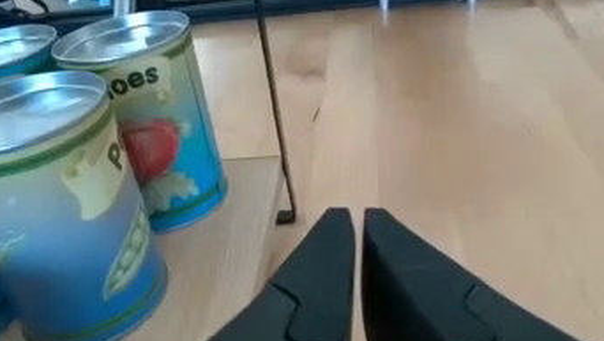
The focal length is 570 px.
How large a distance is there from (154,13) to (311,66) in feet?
0.977

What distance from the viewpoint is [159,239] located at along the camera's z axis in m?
0.297

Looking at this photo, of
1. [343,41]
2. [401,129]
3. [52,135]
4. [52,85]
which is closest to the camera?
[52,135]

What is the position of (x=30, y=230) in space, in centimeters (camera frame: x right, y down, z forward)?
(-9.7, 2.1, 20.6)

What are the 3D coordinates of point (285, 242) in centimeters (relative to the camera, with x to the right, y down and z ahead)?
(-1.0, 4.4, 35.3)

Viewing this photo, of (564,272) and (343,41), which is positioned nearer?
(564,272)

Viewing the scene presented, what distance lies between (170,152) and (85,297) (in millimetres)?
82

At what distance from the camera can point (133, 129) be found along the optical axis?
0.268 m

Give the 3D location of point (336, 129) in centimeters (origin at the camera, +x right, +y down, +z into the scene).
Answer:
(2.8, -3.3, 46.2)

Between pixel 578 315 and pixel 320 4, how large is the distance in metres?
0.545

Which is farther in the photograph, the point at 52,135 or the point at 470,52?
the point at 470,52

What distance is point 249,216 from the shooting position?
30.4 cm

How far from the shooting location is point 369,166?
1.344 ft

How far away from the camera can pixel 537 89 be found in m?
0.474

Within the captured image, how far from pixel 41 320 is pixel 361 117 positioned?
305 millimetres

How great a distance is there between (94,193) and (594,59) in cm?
46.2

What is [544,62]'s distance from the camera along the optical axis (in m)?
0.514

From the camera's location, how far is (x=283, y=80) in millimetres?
560

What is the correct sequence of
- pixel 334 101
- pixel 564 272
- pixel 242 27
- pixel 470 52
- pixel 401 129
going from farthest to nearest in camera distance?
pixel 242 27 > pixel 470 52 > pixel 334 101 > pixel 401 129 > pixel 564 272

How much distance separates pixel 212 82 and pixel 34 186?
39.3 centimetres

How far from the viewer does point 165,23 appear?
28.4cm

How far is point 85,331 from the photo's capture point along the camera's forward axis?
0.234 metres

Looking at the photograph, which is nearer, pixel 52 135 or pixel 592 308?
pixel 52 135
